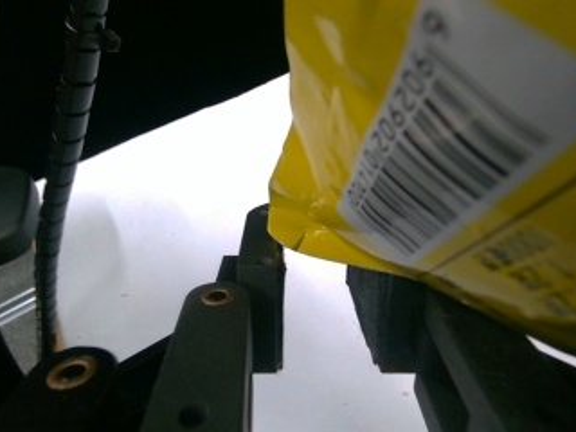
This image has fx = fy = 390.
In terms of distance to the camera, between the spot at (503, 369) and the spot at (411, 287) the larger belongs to the spot at (411, 287).
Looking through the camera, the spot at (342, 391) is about 19.1 cm away.
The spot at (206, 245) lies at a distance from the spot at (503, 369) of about 23.4 cm.
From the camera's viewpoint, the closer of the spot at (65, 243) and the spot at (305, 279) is the spot at (305, 279).
